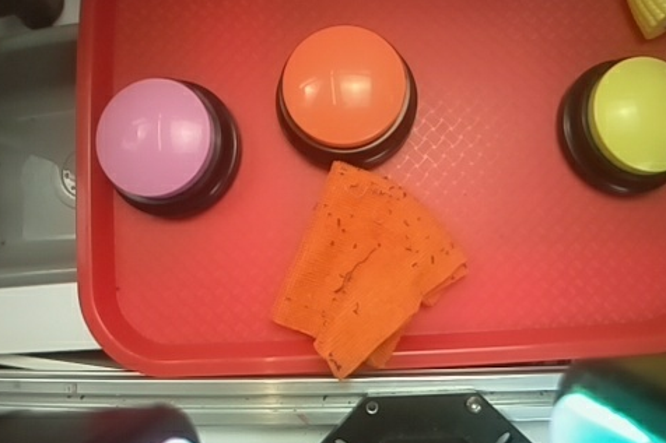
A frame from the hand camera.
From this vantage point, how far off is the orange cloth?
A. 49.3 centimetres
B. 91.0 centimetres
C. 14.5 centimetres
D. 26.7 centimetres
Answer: D.
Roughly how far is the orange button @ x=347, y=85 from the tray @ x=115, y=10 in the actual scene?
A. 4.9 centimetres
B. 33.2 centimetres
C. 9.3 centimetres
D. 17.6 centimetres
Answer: D.
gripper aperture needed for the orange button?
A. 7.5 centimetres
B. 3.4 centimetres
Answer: A.
